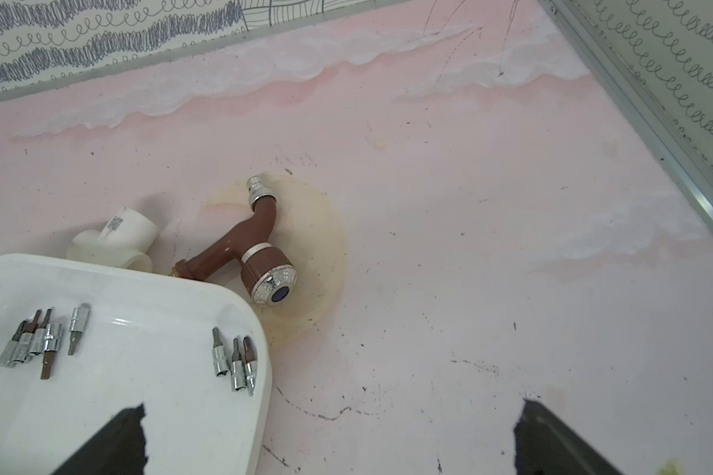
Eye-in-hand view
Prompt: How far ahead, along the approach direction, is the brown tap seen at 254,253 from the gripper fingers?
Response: 7.3 inches

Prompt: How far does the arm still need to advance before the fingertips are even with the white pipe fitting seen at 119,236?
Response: 8.1 inches

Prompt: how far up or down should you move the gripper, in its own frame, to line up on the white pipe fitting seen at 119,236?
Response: 3.0 inches down

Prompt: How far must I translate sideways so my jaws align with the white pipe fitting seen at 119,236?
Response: 6.6 inches to the left

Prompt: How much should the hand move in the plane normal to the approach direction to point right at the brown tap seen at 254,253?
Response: 2.2 inches to the left and 3.0 inches down

